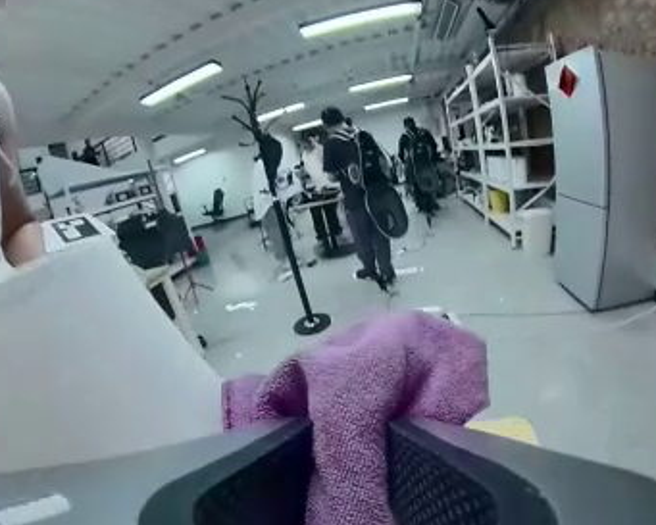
What's the range from the camera to the surface at [189, 47], in metres?
2.69 metres
Tell me how far into the scene the surface at [281, 114] sits, measured from the camera. In metres, please.
4.91 metres
Estimate the extra distance from the camera to the surface at [202, 318] compared with the surface at [564, 416]. In metres, please.
1.89 metres
Is the surface at [585, 260] nearer than 0.6 metres to the camera or not? (Y/N)
N
